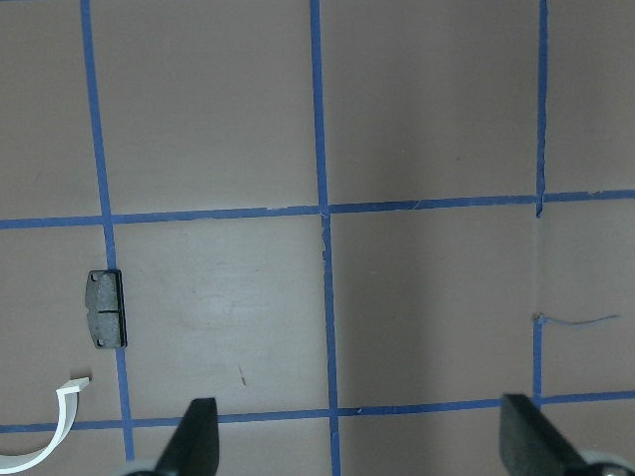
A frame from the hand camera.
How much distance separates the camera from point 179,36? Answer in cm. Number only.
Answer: 47.6
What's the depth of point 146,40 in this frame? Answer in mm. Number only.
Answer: 477
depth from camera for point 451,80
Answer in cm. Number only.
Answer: 48.9
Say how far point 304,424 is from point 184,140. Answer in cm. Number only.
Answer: 35.4
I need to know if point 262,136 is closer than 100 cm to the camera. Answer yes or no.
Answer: yes
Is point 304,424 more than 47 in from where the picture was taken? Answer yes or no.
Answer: no
